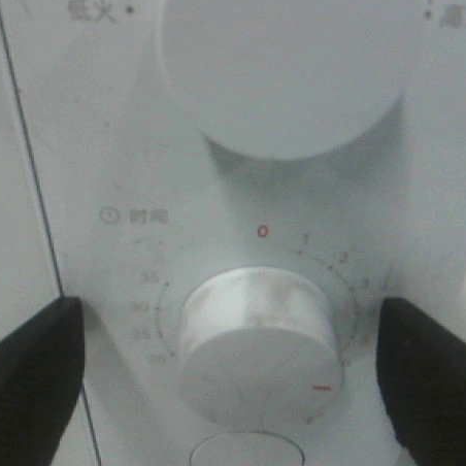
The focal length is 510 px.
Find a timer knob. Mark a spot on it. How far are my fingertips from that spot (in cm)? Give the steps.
Where the fingertips would meet: pixel (233, 333), depth ≈ 12.0 cm
Timer knob: pixel (254, 343), depth ≈ 10.6 cm
Forward = object depth - fingertip depth = 10.6 - 12.0 = -1.4 cm
Right of the fingertips ≈ 0.4 cm
Down from the fingertips ≈ -0.1 cm
Straight-line distance = √(forward² + right² + down²) = √((-1.4)² + 0.4² + (-0.1)²) = 1.5 cm
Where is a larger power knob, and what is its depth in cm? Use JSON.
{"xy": [290, 58], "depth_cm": 7.2}
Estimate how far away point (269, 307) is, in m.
0.107
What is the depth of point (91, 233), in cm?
11.1
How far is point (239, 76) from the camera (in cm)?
7.4
